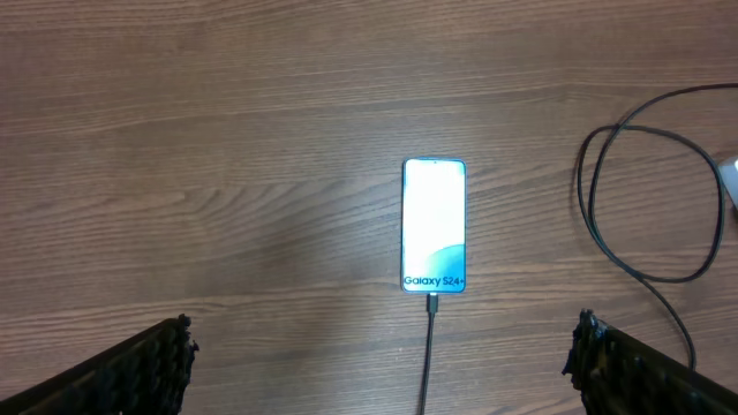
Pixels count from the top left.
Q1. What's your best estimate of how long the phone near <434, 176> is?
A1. about 15.8 centimeters

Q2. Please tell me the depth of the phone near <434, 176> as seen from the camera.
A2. about 44.9 centimeters

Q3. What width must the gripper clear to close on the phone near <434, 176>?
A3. about 7.4 centimeters

